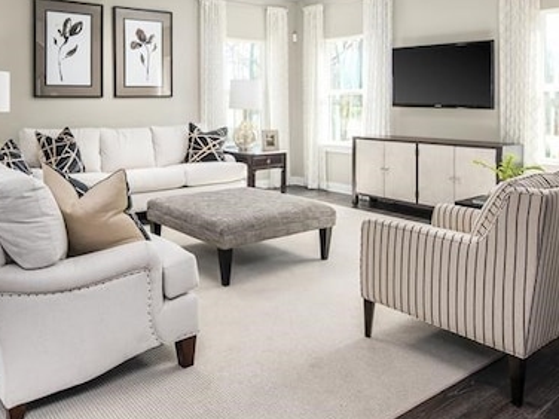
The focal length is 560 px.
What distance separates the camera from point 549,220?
7.51ft

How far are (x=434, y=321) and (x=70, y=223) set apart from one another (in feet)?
5.54

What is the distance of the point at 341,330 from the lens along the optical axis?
309 cm

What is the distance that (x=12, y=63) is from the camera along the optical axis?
5136 mm

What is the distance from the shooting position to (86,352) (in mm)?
2239

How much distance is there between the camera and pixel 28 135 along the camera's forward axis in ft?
16.7

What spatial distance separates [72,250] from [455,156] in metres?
4.27

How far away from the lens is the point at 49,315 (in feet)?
6.88

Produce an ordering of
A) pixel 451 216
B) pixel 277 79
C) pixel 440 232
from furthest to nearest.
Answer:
pixel 277 79
pixel 451 216
pixel 440 232

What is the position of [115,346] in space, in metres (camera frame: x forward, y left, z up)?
(2.33, 0.69, -0.58)

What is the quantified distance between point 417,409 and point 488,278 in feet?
1.97

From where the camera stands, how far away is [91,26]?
5.61 metres

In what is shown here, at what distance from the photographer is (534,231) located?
2.27 metres

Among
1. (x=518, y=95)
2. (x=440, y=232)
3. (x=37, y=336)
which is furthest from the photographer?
(x=518, y=95)

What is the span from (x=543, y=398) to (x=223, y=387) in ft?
4.25

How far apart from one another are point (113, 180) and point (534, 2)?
4554 mm

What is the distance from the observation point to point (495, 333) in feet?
8.01

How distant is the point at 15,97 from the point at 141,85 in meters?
1.42

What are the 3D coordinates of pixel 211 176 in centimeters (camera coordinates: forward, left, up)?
(578, 71, 35)

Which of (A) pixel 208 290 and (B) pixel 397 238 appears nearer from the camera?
(B) pixel 397 238

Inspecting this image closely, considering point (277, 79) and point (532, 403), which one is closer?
point (532, 403)

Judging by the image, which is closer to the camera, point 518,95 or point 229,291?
point 229,291

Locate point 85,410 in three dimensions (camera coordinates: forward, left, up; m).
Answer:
(2.20, 0.77, -0.79)
